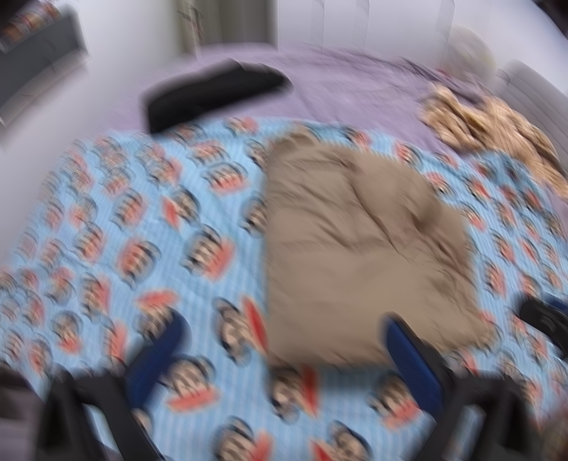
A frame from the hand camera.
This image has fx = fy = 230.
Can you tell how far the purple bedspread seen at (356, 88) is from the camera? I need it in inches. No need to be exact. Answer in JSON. {"result_in": 29}
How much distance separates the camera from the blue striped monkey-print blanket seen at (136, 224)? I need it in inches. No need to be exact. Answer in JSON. {"result_in": 15}
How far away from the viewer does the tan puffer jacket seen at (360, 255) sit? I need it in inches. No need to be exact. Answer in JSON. {"result_in": 10}
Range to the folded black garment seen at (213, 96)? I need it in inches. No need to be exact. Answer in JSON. {"result_in": 23}
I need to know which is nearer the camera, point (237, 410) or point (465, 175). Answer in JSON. {"result": "point (237, 410)"}
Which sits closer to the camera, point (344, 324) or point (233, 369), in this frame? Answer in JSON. {"result": "point (344, 324)"}
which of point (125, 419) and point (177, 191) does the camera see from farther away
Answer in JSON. {"result": "point (177, 191)"}
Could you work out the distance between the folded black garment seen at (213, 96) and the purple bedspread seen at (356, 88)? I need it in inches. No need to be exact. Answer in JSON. {"result_in": 21}
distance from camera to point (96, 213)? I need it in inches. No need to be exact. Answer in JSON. {"result_in": 16}
